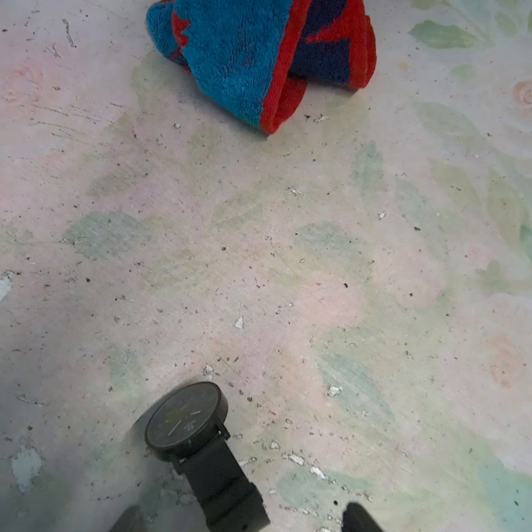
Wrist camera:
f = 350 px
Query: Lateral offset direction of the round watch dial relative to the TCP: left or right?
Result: left
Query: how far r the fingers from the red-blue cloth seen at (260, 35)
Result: 22.0 cm
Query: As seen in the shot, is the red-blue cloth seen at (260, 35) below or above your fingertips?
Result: above
